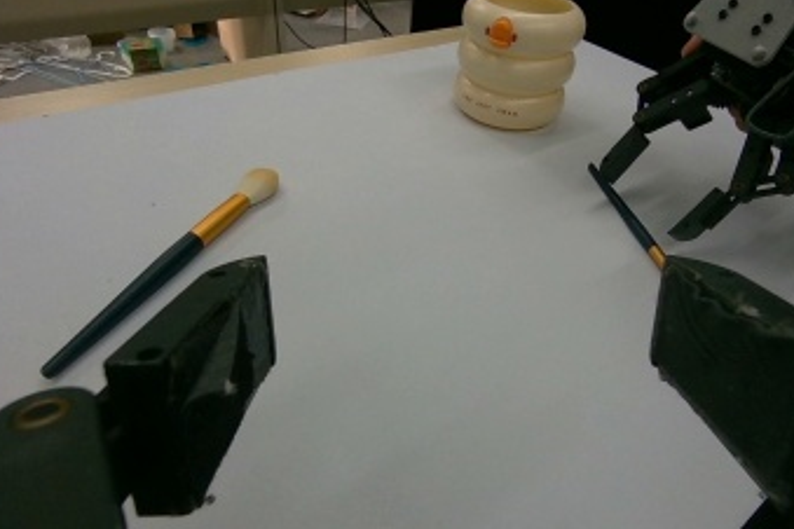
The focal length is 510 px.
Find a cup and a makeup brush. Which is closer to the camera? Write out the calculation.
Cup: pixel (521, 19), depth: about 39.0 cm
Makeup brush: pixel (261, 183), depth: about 33.8 cm
Comparison: 33.8 < 39.0
Closer to the camera: makeup brush
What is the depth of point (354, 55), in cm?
60.7
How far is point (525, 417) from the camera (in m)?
0.238
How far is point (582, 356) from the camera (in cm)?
26.8
